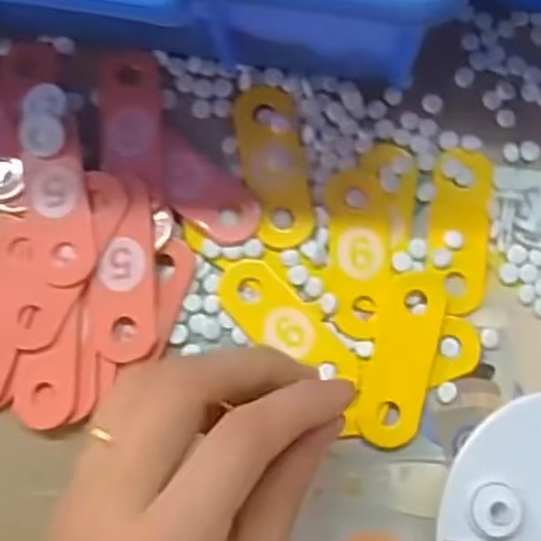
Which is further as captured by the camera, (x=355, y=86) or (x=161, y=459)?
(x=355, y=86)

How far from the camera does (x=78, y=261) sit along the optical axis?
27.7 centimetres

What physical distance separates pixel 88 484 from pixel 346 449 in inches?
3.97

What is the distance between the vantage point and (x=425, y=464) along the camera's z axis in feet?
0.882

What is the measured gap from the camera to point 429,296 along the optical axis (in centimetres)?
27.3

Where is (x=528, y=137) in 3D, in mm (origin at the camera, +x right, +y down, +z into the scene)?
(102, -53, 284)

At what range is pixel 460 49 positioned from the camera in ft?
0.948

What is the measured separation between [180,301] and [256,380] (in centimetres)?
7.0

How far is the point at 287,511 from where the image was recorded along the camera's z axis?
8.63 inches

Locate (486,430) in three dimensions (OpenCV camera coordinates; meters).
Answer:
(0.072, 0.054, 0.243)

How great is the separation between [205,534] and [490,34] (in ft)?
0.711

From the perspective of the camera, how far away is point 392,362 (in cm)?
27.2

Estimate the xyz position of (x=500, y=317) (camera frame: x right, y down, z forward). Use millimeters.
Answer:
(87, 18, 274)

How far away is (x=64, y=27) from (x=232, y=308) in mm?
128

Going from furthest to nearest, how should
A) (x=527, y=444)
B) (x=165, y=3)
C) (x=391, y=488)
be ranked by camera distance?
1. (x=391, y=488)
2. (x=527, y=444)
3. (x=165, y=3)

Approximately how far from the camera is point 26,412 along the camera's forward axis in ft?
0.910

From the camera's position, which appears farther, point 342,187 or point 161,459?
point 342,187

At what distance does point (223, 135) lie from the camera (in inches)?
11.41

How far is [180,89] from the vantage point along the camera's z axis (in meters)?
0.292

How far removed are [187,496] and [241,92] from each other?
160mm

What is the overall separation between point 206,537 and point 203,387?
0.040m

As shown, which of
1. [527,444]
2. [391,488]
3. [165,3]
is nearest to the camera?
[165,3]

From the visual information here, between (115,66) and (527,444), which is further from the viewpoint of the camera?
(115,66)
